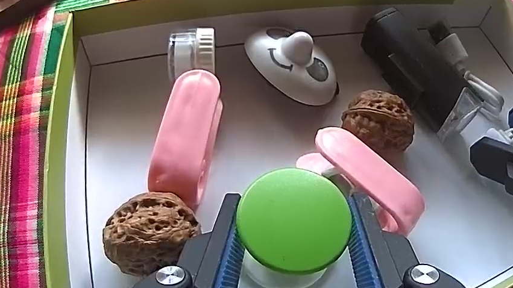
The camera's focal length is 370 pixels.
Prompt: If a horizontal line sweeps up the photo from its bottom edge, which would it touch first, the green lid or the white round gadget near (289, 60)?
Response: the green lid

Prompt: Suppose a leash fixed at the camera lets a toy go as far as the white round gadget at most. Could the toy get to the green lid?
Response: yes

